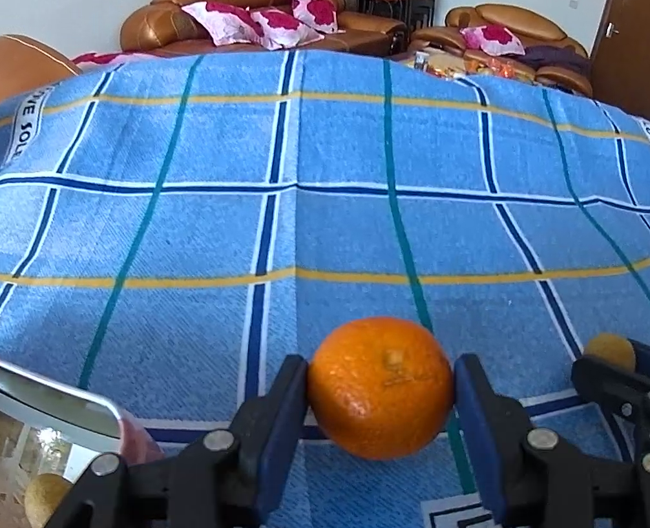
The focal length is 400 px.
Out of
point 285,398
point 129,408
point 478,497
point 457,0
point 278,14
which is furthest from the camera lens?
point 457,0

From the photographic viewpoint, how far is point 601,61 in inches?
108.53

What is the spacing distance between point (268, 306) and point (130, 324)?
2.64 inches

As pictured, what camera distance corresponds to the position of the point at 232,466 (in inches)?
2.91

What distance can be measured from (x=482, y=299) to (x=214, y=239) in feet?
0.481

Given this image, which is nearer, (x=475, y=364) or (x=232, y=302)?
(x=475, y=364)

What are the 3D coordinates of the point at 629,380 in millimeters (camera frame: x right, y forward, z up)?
(114, 112, -45)

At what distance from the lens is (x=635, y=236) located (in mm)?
229

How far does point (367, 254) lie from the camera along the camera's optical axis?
0.207 metres

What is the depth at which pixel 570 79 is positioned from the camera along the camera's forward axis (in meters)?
2.358

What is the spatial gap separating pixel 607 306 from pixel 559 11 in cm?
404.2

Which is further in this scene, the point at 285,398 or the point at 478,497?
the point at 478,497

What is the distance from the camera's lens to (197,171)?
9.79 inches

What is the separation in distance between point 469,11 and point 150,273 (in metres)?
3.780

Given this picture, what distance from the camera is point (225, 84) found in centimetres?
27.2

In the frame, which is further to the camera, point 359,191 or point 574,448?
point 359,191

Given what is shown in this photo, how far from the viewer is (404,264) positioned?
0.671 feet

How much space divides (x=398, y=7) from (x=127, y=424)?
3.825m

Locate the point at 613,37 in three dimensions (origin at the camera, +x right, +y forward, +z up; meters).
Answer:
(2.658, 2.552, 2.219)

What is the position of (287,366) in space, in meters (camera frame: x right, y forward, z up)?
(-0.011, 0.111, -0.029)

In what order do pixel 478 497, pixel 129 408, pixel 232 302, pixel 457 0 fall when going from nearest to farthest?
pixel 478 497
pixel 129 408
pixel 232 302
pixel 457 0

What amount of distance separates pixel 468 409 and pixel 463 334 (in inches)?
3.37

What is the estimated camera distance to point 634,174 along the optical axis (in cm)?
28.1
